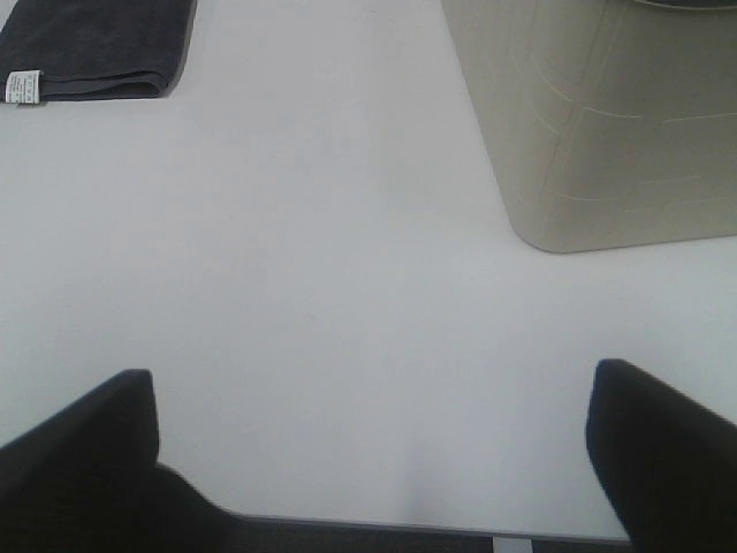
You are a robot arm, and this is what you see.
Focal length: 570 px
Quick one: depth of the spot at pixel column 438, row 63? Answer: 51.1 cm
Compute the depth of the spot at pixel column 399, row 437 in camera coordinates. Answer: 33.1 cm
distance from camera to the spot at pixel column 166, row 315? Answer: 37.9 cm
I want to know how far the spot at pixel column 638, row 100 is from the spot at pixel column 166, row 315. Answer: 30.0 cm
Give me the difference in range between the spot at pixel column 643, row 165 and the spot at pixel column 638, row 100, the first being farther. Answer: 4.5 cm
